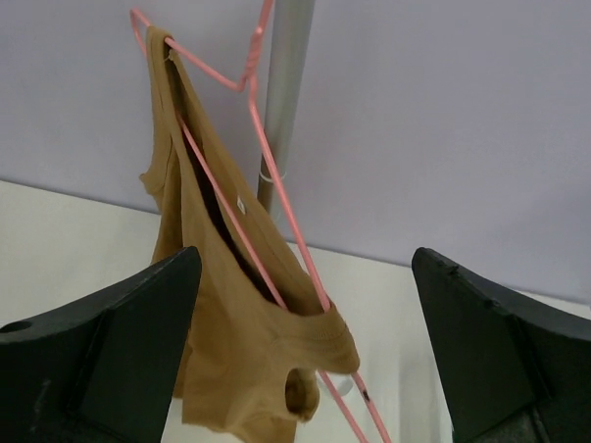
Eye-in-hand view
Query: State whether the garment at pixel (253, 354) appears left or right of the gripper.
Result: left
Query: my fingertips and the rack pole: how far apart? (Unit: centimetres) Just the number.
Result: 12.5
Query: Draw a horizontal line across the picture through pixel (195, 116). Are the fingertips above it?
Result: no
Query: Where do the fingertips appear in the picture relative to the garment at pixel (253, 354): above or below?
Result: above
